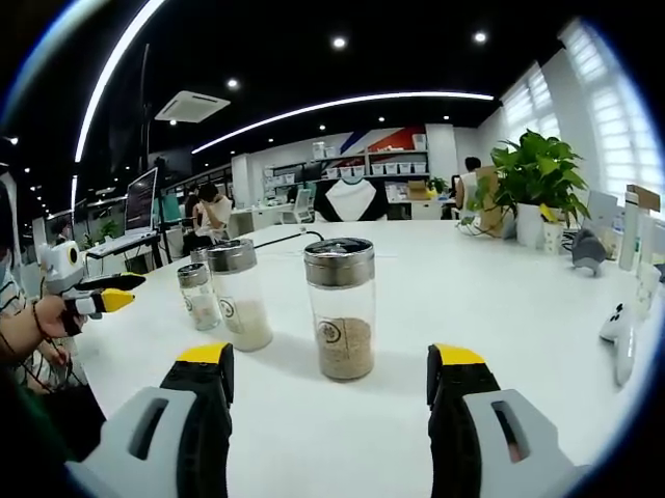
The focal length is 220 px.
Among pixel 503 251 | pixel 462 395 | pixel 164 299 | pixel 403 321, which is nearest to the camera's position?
pixel 462 395

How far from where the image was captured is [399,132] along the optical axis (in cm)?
441.9

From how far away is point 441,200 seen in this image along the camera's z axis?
2.488m

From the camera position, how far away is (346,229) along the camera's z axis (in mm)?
957

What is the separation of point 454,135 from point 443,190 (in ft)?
9.012

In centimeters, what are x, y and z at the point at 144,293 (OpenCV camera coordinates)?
(-46.0, 10.8, 39.5)

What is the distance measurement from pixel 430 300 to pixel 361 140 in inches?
207.83

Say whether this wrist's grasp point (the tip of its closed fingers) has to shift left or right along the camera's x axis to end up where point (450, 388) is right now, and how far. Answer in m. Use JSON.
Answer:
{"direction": "right", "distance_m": 0.035}

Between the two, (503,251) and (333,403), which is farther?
(503,251)

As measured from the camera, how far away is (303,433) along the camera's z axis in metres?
0.120

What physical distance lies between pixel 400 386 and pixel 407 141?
5273mm

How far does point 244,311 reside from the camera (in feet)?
0.690

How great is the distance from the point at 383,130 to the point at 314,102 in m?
1.925

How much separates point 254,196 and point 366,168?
3170 millimetres

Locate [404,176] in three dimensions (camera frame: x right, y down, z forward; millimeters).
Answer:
(1633, -1591, 4414)

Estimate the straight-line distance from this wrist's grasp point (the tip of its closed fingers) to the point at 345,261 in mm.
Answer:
52

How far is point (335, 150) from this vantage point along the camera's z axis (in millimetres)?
4945

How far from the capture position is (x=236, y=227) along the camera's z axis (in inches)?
145.20

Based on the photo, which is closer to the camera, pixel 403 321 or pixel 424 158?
pixel 403 321

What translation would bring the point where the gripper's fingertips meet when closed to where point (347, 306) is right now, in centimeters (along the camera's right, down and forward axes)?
(0.2, -1.4, 2.8)

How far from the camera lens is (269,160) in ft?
18.022

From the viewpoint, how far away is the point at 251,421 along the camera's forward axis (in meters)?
0.128

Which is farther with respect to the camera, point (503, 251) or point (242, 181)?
point (242, 181)

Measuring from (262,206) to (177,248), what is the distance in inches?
77.47

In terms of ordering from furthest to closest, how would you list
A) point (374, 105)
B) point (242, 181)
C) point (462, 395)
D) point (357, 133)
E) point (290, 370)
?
point (242, 181) → point (357, 133) → point (374, 105) → point (290, 370) → point (462, 395)

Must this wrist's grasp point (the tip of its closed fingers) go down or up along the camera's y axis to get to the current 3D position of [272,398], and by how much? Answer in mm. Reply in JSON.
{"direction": "down", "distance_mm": 76}

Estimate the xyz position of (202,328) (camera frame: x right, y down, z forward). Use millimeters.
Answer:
(-181, 112, 260)
